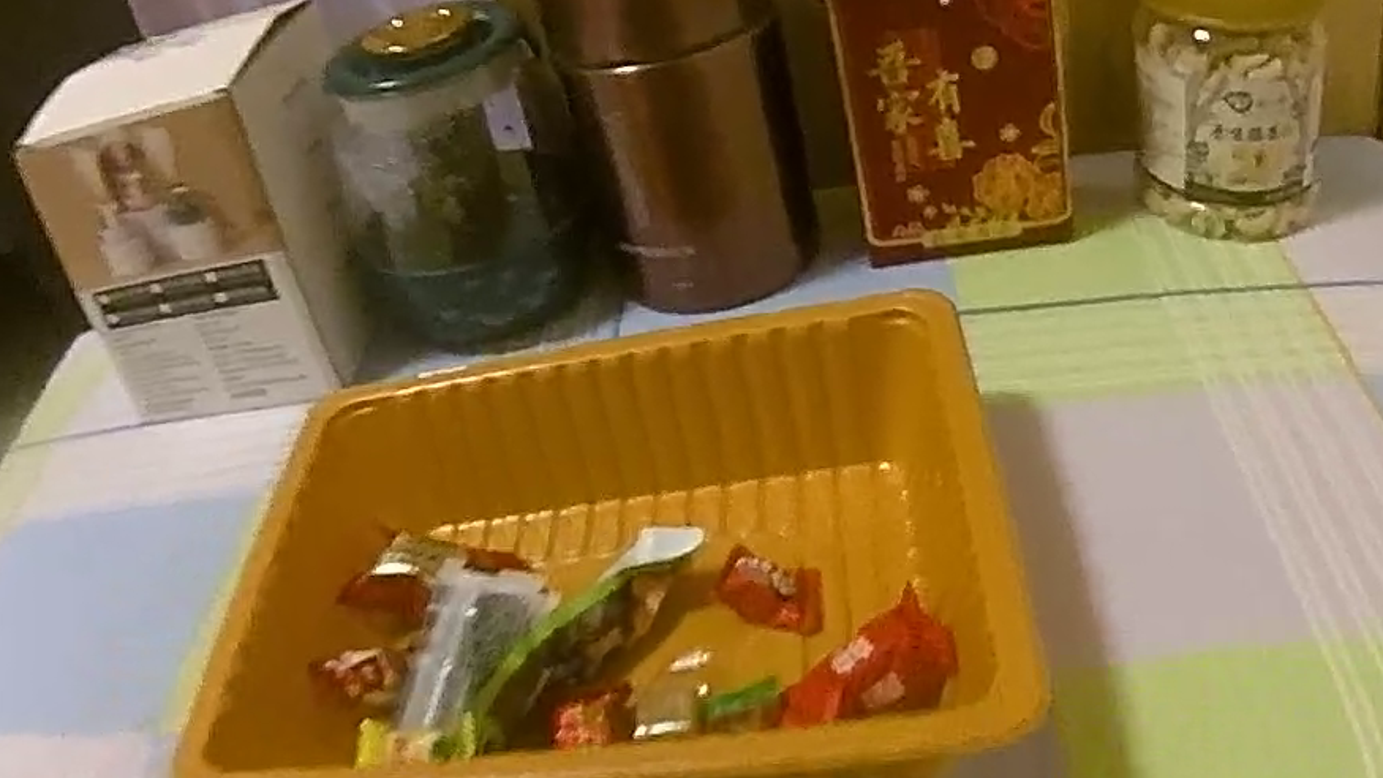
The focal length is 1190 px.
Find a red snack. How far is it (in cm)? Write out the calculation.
Pixel: (786, 598)
Endpoints: (719, 576), (821, 608)
Size in pixels = sqrt((821 - 719)^2 + (608 - 576)^2) = 107 px
Real size: about 4.0 cm
Depth = focal length * real size / size in pixels = 1190 * 4.0 / 107 = 44.5 cm
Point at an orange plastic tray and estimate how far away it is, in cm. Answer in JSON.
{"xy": [829, 441], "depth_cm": 47.6}
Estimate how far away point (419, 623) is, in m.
0.455
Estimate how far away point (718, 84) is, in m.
0.512
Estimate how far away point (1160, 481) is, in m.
0.447
